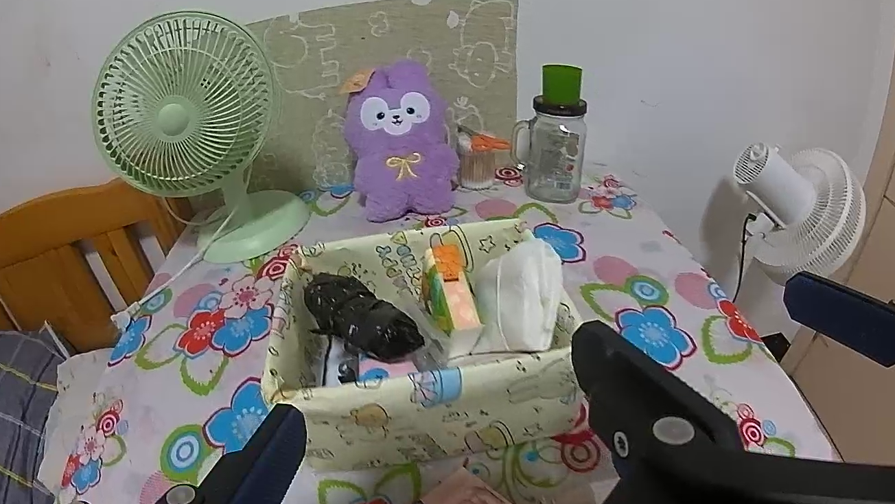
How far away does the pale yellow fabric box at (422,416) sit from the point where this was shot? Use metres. 0.235 metres.
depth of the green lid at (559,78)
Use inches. 18.5 inches.
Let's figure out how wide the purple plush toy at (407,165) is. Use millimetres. 123 millimetres.
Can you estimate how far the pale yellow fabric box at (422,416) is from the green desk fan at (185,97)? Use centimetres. 37.5 centimetres.
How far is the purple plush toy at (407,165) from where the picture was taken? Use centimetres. 51.4 centimetres.
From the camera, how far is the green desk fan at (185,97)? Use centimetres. 32.3 centimetres.
